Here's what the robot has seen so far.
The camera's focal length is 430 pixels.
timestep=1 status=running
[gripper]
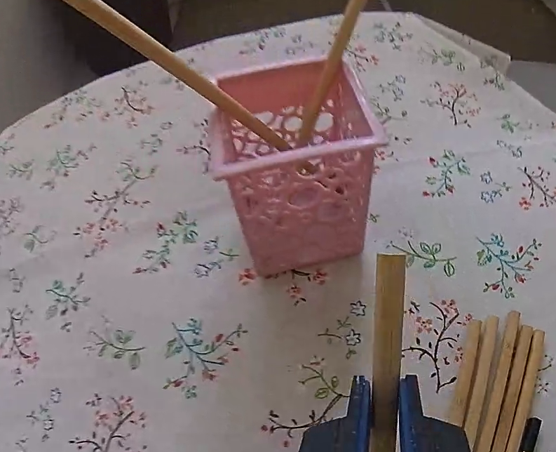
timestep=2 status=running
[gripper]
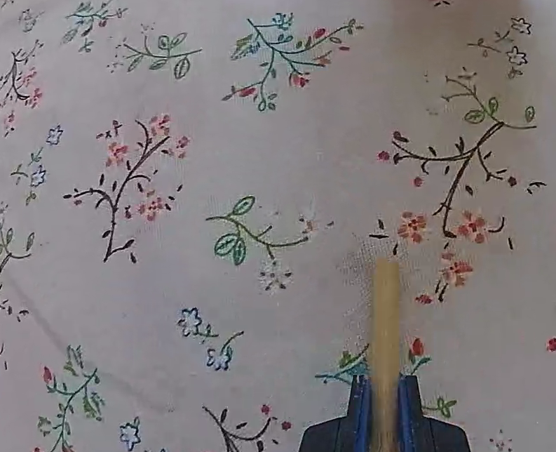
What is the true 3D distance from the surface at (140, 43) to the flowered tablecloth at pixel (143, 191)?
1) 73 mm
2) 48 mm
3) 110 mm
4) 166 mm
1) 73 mm
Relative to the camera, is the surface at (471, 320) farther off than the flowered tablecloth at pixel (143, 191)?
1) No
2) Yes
1) No
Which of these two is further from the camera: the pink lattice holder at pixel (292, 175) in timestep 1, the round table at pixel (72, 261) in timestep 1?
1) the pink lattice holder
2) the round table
2) the round table
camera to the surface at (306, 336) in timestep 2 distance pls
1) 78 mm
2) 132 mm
2) 132 mm
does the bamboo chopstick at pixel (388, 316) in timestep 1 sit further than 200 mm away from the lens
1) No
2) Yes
1) No
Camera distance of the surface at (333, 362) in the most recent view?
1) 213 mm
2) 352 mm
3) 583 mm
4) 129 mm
4) 129 mm
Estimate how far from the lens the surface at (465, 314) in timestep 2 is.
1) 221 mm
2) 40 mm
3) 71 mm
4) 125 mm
4) 125 mm
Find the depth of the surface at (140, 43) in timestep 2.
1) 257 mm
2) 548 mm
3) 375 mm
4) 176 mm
4) 176 mm
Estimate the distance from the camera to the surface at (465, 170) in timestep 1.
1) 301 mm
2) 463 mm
1) 301 mm
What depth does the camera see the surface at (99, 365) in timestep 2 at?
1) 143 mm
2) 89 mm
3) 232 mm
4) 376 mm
1) 143 mm
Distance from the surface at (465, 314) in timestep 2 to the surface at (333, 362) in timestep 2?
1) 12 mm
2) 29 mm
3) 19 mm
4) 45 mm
4) 45 mm
